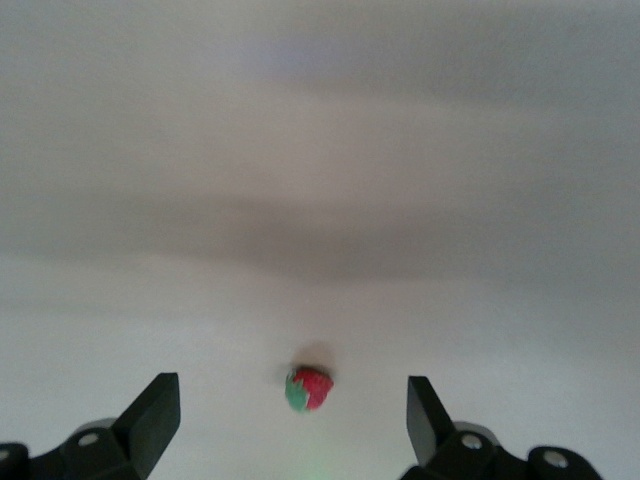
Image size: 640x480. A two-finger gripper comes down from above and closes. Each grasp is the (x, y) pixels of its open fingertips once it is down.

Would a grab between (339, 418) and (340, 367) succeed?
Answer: No

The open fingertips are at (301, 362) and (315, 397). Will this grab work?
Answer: Yes

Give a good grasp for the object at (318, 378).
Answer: [[267, 389], [352, 376]]

